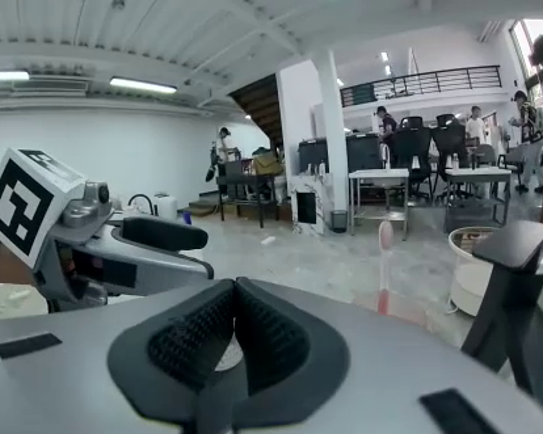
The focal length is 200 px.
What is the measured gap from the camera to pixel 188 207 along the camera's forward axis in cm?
504.3

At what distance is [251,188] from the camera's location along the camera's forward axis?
4.088m

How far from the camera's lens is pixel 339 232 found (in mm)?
3113

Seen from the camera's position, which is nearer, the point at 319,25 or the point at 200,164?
the point at 319,25

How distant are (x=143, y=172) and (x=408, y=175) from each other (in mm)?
5076

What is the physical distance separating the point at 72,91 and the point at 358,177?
4.994 m

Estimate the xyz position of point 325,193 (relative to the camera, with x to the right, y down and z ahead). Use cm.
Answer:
(80.8, -33.3, 293.6)

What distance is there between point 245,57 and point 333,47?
161.6cm

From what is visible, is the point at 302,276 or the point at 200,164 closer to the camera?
the point at 302,276

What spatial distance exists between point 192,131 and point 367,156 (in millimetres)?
4390

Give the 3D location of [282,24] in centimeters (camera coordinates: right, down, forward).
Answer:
(29.8, -282.5, 215.1)

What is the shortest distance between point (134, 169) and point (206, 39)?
3.230 metres

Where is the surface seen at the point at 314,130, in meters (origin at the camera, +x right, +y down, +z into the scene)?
(1.065, -2.009, 4.441)

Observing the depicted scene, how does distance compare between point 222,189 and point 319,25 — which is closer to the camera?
point 319,25

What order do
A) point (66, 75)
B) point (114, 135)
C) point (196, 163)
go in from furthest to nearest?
point (196, 163) > point (114, 135) > point (66, 75)

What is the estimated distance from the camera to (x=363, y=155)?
309.1 centimetres

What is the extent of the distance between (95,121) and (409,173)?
5.915m

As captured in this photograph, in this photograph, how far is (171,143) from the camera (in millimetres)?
4419

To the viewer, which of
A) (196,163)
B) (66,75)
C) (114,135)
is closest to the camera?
(66,75)

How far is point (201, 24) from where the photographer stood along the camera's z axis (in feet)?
5.993

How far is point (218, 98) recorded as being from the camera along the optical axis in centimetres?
421.2

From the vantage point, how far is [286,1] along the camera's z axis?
167.9 cm

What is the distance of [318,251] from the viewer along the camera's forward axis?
8.618 feet
